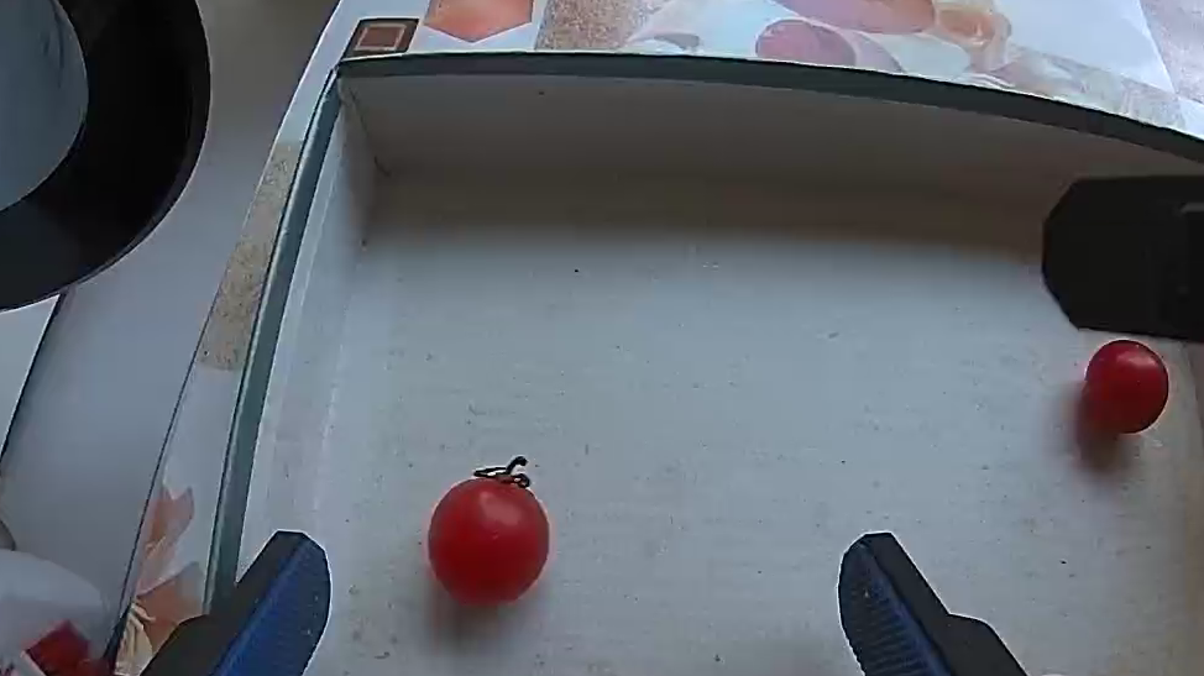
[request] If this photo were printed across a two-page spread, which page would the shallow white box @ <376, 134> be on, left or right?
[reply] left
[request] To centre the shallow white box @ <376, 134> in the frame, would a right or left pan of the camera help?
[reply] left
